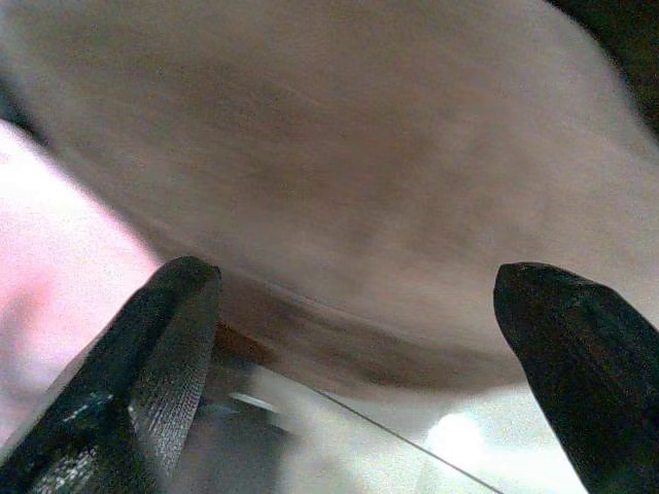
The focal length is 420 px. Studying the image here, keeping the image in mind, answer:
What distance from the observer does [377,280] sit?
239mm

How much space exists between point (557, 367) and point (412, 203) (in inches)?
6.87

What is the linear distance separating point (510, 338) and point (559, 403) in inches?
0.92

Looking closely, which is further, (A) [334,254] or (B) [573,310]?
(A) [334,254]

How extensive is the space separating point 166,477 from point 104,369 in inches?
1.03

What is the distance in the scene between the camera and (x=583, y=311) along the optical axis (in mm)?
71

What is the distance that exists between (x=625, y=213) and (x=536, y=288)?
0.23m

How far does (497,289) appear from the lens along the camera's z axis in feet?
0.34

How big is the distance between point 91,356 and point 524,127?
0.957 ft

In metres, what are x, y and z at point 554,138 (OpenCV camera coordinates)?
(0.152, -0.073, 0.280)

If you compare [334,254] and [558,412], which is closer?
[558,412]

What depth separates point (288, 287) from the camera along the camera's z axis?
0.840 feet

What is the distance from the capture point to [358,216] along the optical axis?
0.24 metres

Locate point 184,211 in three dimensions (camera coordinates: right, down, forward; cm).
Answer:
(-9.4, -2.2, 27.0)

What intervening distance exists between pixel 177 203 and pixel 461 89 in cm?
20.9

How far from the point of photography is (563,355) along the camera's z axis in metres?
0.07

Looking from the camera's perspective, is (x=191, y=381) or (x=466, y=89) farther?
(x=466, y=89)

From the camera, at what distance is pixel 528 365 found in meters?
0.09

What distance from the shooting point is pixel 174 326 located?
0.230 ft

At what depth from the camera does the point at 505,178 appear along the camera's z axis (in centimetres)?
25.8

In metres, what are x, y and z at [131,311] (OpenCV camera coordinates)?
(-0.033, 0.011, 0.070)
